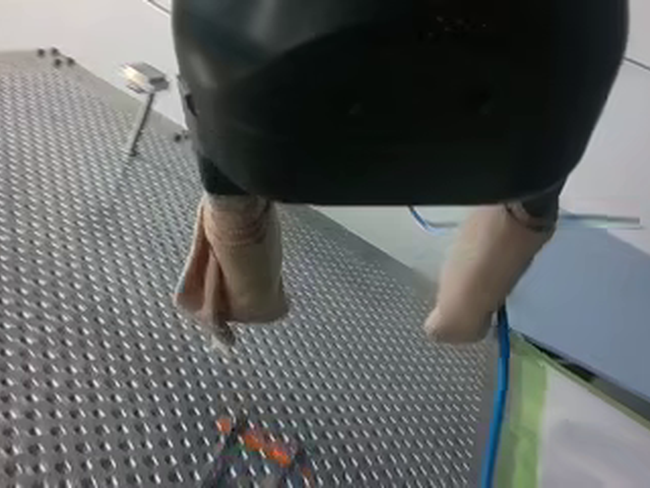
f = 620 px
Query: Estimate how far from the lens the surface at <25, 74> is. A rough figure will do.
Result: 83 cm.
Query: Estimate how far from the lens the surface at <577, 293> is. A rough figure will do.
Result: 103 cm.
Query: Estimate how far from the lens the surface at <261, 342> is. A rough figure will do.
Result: 58 cm.
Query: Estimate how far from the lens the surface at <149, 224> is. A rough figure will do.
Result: 66 cm.
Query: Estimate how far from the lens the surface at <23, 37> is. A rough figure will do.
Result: 123 cm.
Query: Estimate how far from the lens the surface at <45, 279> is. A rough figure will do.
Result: 52 cm.
